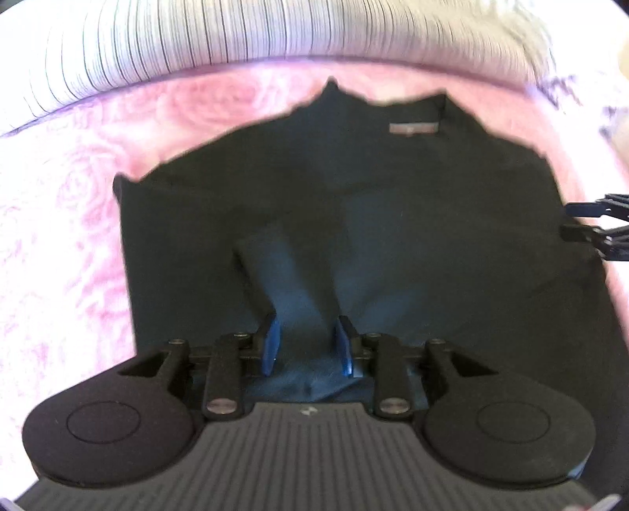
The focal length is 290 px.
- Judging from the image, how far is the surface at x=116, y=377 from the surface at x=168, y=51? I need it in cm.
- ~34.0 centimetres
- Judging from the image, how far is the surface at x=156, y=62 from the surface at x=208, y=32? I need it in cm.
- ~6.9 centimetres
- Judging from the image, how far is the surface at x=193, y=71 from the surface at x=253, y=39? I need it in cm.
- ~8.2 centimetres
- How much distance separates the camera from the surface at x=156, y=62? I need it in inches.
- Around 9.7 inches.
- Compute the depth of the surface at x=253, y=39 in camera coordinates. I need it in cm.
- The camera is 27.0 centimetres from the surface at x=253, y=39.
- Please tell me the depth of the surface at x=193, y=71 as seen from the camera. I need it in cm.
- Approximately 27.8 centimetres.
